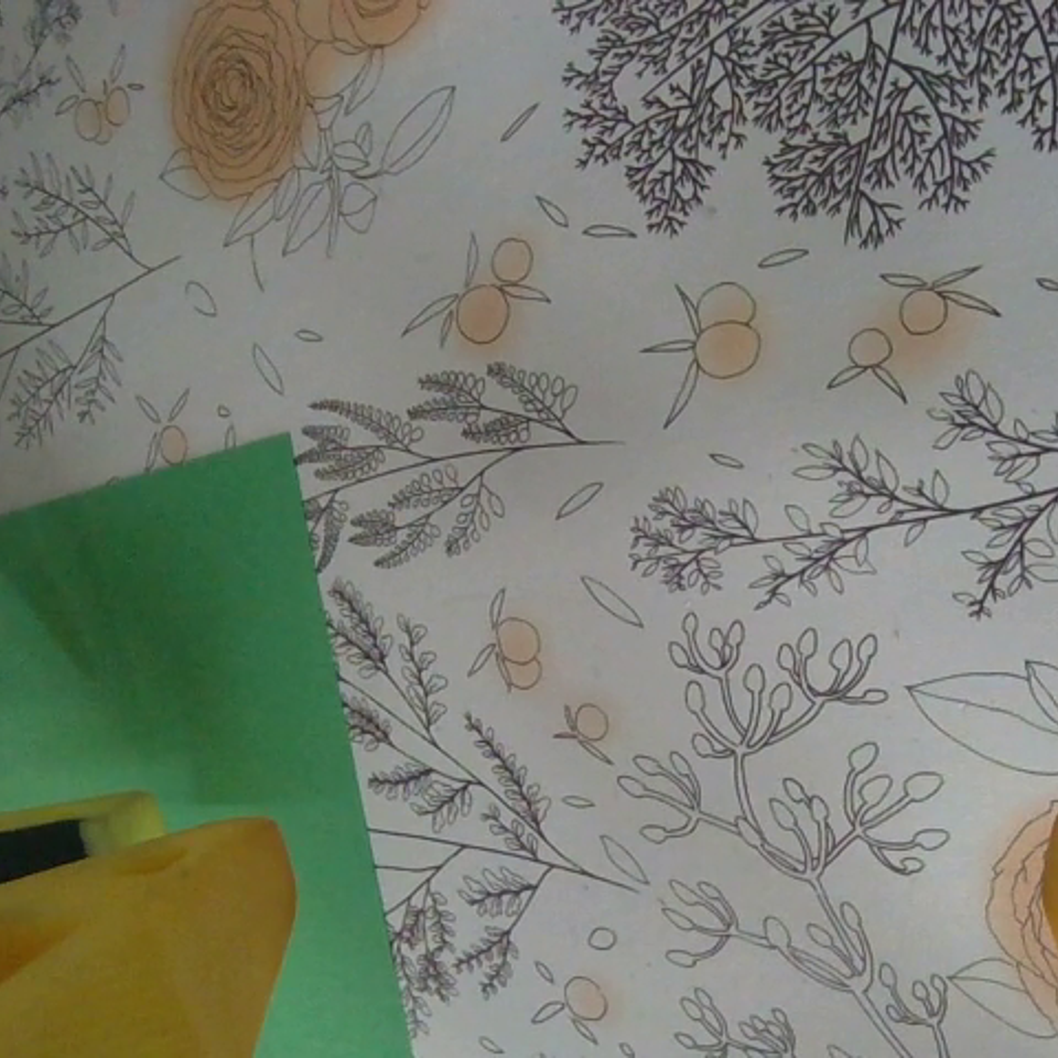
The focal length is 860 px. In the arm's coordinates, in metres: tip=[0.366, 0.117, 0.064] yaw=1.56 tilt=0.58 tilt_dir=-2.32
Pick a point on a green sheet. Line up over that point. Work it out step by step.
Green sheet: pixel (148, 640)
Where the gripper would land: (803, 728)
Offset right in the picture ≈ -0.160 m
Offset up in the picture ≈ 0.004 m
Picture right, in the arm's axes = (cos(yaw), sin(yaw)) = (cos(1.56), sin(1.56)) = (0.011, 1.000)
Picture up, in the arm's axes = (-sin(yaw), cos(yaw)) = (-1.000, 0.011)
Move = offset right × picture right + offset up × picture up = -0.160 × (0.011, 1.000) + 0.004 × (-1.000, 0.011) = (-0.006, -0.160) m
Goal = tip + move = (0.366, 0.117) + (-0.006, -0.160) = (0.360, -0.043) m
Length of the move = √((-0.006)² + (-0.160)²) = 0.160 m
Already lined up (within 0.02 m)? 0.160 ≥ 0.02, so no
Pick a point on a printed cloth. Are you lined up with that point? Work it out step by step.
Printed cloth: pixel (829, 441)
Where the gripper would land: (803, 728)
Offset right in the picture ≈ 0.006 m
Offset up in the picture ≈ 0.046 m
Picture right, in the arm's axes = (cos(yaw), sin(yaw)) = (cos(1.56), sin(1.56)) = (0.011, 1.000)
Picture up, in the arm's axes = (-sin(yaw), cos(yaw)) = (-1.000, 0.011)
Move = offset right × picture right + offset up × picture up = 0.006 × (0.011, 1.000) + 0.046 × (-1.000, 0.011) = (-0.046, 0.007) m
Goal = tip + move = (0.366, 0.117) + (-0.046, 0.007) = (0.320, 0.124) m
Length of the move = √((-0.046)² + 0.007²) = 0.047 m
Lined up (within 0.02 m)? 0.047 ≥ 0.02, so no
